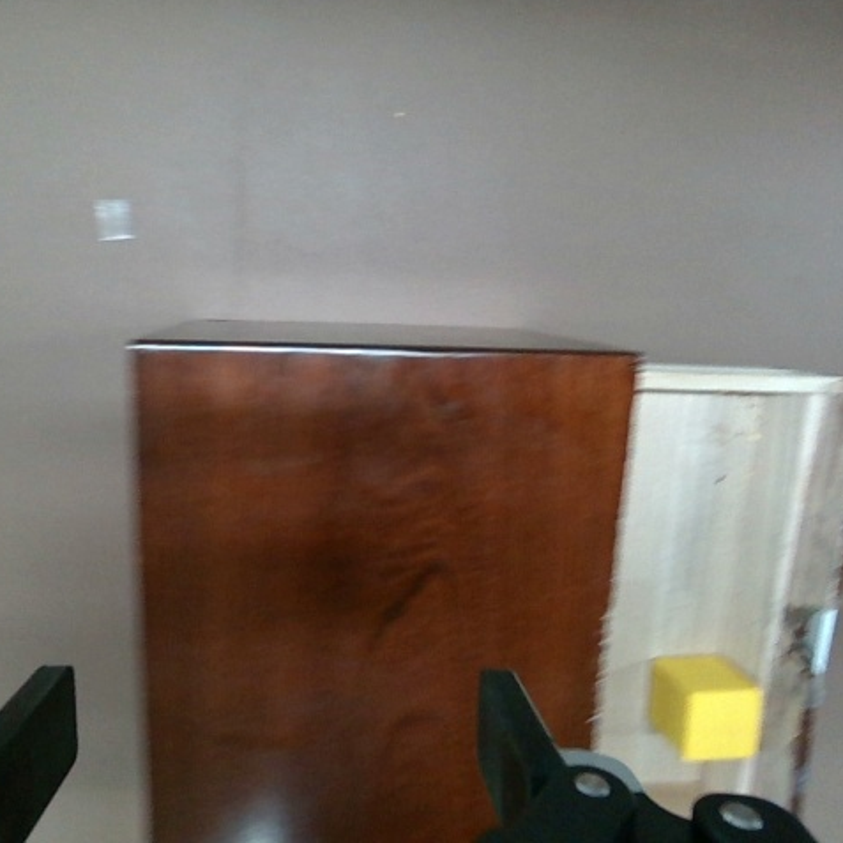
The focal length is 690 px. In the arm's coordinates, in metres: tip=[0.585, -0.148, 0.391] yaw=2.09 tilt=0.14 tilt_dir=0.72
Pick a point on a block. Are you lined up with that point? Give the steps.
Block: pixel (707, 706)
Going straight down, the gripper lands at: (290, 467)
Gap right in the image: about 0.264 m
Gap up in the image: about -0.184 m
Image right, in the arm's axes = (cos(yaw), sin(yaw)) = (cos(2.09), sin(2.09)) = (-0.496, 0.868)
Image up, in the arm's axes = (-sin(yaw), cos(yaw)) = (-0.868, -0.496)
Move = gap right * image right + gap up * image up = 0.264 * (-0.496, 0.868) + (-0.184) * (-0.868, -0.496) = (0.029, 0.320) m
New position = tip + move = (0.585, -0.148) + (0.029, 0.320) = (0.614, 0.172) m
Length of the move = sqrt(0.029^2 + 0.320^2) = 0.321 m
Lined up (within 0.02 m)? 0.321 >= 0.02, so no
